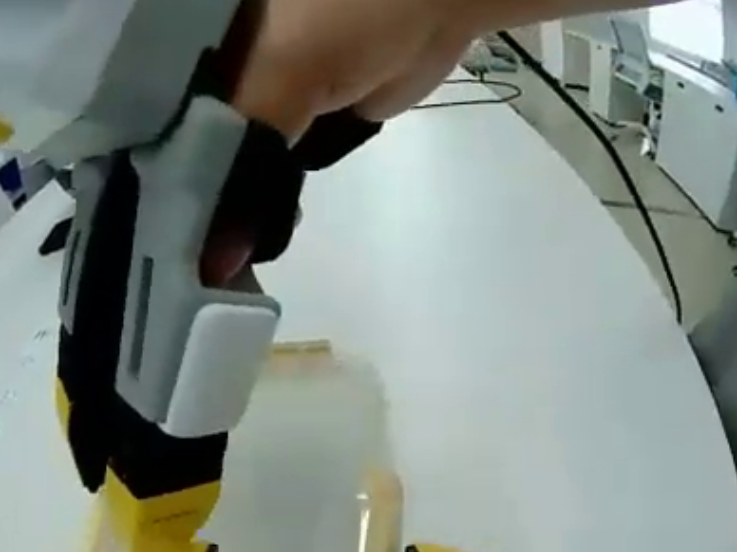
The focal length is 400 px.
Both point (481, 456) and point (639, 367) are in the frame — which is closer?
point (481, 456)

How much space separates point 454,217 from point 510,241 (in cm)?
6.1

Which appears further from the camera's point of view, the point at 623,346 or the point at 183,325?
the point at 623,346

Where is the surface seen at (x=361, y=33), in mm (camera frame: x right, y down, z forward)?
(1, -53, 76)

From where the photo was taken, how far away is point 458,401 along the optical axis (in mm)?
223

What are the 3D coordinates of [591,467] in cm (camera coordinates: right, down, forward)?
(12.9, 9.6, 18.0)

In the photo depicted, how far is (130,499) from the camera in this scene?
2.87 inches

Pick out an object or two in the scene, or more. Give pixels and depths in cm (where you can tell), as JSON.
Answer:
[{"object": "clear plastic food container", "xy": [301, 518]}, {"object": "white table", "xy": [529, 329], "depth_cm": 26.1}, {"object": "yellow latch", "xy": [371, 547], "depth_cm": 16.2}]

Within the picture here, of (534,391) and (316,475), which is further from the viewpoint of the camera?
(534,391)

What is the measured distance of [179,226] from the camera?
0.069 m

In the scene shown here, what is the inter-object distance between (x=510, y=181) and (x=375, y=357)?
287 millimetres

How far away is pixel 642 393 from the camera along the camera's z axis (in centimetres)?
21.1

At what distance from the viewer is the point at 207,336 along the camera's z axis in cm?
7.1

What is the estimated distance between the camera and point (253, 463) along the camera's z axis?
202 millimetres

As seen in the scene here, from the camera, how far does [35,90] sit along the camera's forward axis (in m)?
0.045

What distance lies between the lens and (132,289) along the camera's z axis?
77 mm

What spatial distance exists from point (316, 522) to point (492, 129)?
1.858 feet

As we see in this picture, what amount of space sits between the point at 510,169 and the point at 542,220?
0.378 ft
